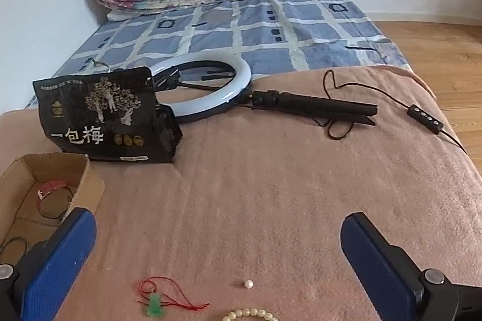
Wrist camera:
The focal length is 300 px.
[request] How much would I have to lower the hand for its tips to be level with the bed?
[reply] 199 mm.
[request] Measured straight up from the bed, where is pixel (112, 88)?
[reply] 124 mm.
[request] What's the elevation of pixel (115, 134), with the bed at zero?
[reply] 56 mm.
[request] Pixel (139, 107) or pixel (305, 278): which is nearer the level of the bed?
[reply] Pixel (305, 278).
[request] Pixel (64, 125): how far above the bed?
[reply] 73 mm.
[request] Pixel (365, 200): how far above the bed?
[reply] 0 mm.
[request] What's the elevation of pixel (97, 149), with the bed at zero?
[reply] 32 mm.
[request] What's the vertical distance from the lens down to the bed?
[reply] 307 mm.
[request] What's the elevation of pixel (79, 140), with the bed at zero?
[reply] 48 mm.
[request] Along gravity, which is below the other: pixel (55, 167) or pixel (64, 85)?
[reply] Pixel (55, 167).
